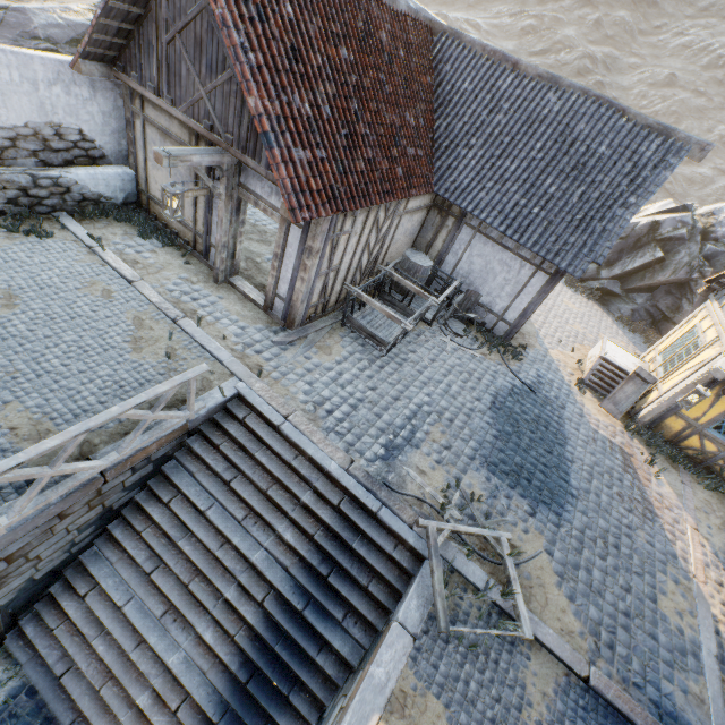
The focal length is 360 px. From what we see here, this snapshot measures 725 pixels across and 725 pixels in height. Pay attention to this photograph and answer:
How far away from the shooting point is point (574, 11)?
62.5 meters

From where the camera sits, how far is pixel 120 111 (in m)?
8.40

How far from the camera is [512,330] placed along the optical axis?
35.8 feet

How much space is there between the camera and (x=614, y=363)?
11.2 metres

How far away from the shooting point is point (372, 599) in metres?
5.78

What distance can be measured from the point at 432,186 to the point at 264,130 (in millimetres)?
5391

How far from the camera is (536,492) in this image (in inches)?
296

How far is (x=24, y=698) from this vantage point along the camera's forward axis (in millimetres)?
5574

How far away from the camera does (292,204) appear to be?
5672 millimetres

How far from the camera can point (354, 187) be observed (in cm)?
697

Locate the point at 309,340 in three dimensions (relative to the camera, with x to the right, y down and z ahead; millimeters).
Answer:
(-1212, -508, 8344)

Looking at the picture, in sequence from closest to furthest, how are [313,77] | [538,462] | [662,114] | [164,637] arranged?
[164,637], [313,77], [538,462], [662,114]

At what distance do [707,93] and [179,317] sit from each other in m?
84.4

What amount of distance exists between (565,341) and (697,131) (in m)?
62.3

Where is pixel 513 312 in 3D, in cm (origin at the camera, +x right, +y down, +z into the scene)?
(447, -149, 1070)

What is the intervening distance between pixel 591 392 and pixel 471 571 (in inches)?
307

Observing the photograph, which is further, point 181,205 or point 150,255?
point 150,255

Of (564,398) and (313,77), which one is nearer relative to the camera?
(313,77)

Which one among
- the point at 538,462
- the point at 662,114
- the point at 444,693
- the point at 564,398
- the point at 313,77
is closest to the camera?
the point at 444,693

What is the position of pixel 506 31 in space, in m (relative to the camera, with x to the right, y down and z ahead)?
(22.76, -52.22, 57.12)

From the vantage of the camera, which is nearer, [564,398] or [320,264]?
[320,264]

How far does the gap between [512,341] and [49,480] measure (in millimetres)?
11446

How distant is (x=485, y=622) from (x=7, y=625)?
749 centimetres
